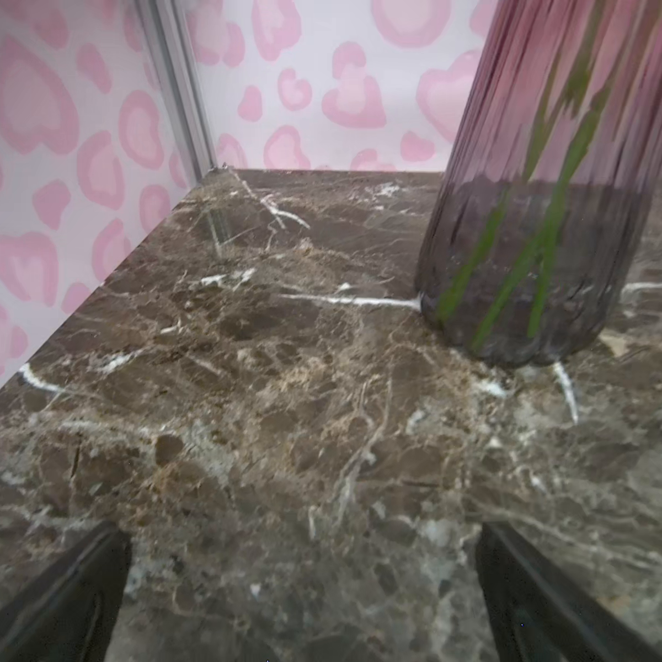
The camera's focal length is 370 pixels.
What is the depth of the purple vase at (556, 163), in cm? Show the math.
Actual size ≈ 8.5 cm
Edge pixels: (458, 129), (652, 197)
Apparent size = √((652 - 458)² + (197 - 129)²) = 206 px
Depth = focal length · actual size / apparent size = 370 · 8.5 / 206 = 15.3 cm
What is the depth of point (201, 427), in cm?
20.2
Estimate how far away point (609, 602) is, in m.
0.13
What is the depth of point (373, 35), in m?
0.36
